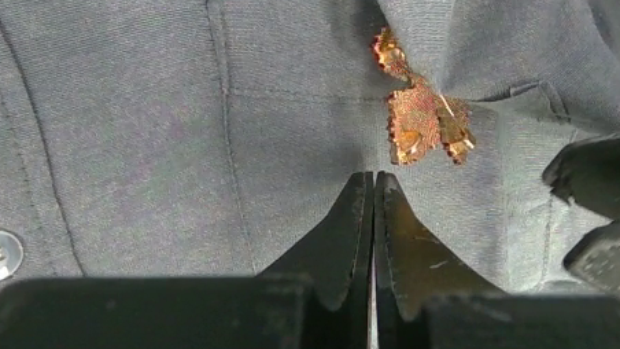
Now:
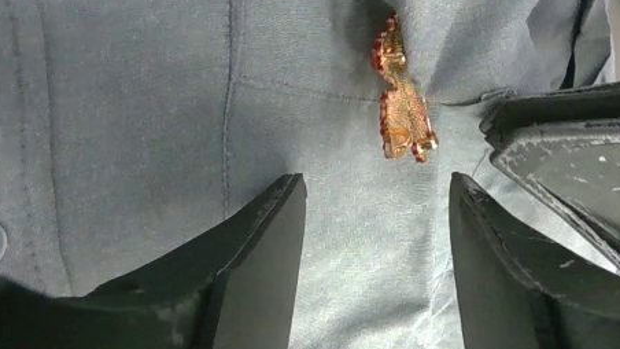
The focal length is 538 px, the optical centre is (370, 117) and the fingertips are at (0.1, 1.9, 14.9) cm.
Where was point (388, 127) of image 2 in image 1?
[396, 130]
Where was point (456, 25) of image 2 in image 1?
[462, 10]
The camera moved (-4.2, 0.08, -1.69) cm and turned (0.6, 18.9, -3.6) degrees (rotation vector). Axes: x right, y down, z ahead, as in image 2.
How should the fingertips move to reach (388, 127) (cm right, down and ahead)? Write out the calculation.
In image 1: (396, 130)
Lens distortion: small
Without the rotation = (396, 130) rotated by (-0.6, -18.9, 3.6) degrees = (213, 132)
Parallax in x = 213 - 388 = -175 px
Pixels from centre = 213 - 370 = -157 px
Depth = (focal length × move right - pixels from centre × move ahead) / parallax = (538 × (-4.2) - (-157) × (-1.69)) / (-175) = (-2259.6 - 265.33) / (-175) = -2524.93 / (-175) = 14.4 cm
Right of the camera = (x - centre x) × depth / focal length = (388 - 370) × 14.4 / 538 = 0.5 cm
Down from the camera = (y - centre y) × depth / focal length = (127 - 117) × 14.4 / 538 = 0.3 cm
Offset = (right, down, depth) - fingertips = (0.5, 0.3, 14.4) - (0.1, 1.9, 14.9) = (0.4, -1.6, -0.5) cm
Would the fingertips close on that exact spot? maybe
